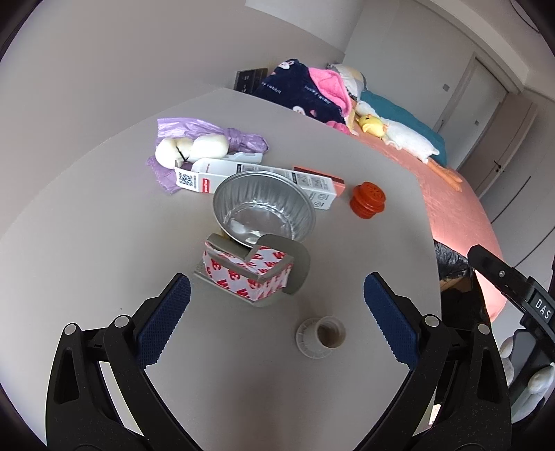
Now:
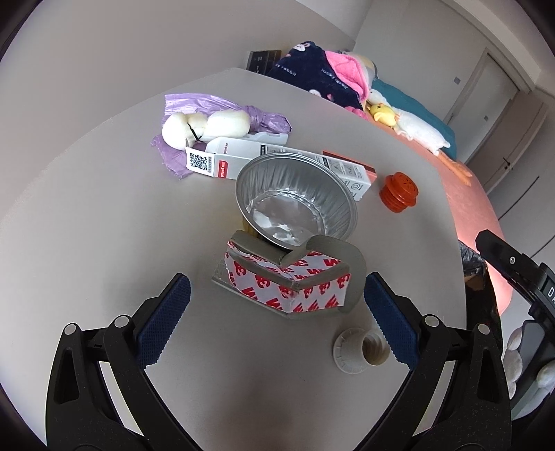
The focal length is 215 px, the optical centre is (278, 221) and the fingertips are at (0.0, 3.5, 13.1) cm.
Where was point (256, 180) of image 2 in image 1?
[232, 194]
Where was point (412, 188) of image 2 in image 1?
[379, 196]
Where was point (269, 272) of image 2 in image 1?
[240, 268]
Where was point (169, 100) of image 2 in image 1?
[161, 123]
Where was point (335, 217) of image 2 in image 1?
[300, 224]
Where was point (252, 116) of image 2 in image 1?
[233, 137]
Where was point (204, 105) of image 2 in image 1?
[191, 128]
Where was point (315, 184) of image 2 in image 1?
[283, 196]
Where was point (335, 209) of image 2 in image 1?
[300, 216]
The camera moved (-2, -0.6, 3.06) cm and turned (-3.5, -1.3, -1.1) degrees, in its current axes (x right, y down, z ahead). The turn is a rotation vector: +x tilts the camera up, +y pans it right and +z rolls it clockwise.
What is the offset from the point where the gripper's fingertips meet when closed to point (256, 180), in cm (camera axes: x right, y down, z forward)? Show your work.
Same point in image 1: (232, 194)
Lens distortion: small
With the camera's turn undone = (232, 194) rotated by (3.5, 1.3, 1.1) degrees = (237, 180)
Parallax in x = 237 - 256 = -19 px
Pixels from centre = 237 - 278 = -41 px
Depth = (focal length * move right - pixels from centre * move ahead) / parallax = (215 * (-2) - (-41) * 3.06) / (-19) = (-430 - (-125.46)) / (-19) = -304.54 / (-19) = 16.0 cm
Right of the camera = (x - centre x) * depth / focal length = (256 - 278) * 16.0 / 215 = -1.6 cm
Down from the camera = (y - centre y) * depth / focal length = (180 - 221) * 16.0 / 215 = -3.1 cm
Offset = (right, down, depth) - fingertips = (-1.6, -3.1, 16.0) - (0.0, 3.5, 13.1) = (-1.6, -6.6, 2.9) cm
Between the fingers? no
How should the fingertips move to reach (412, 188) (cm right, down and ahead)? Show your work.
Same point in image 1: (379, 196)
Lens distortion: too large to triangulate
Depth ~ 19.7 cm
Right of the camera ~ 14.5 cm
Down from the camera ~ -3.5 cm
Offset = (right, down, depth) - fingertips = (14.5, -3.5, 19.7) - (0.0, 3.5, 13.1) = (14.5, -7.0, 6.6) cm
Between the fingers? no
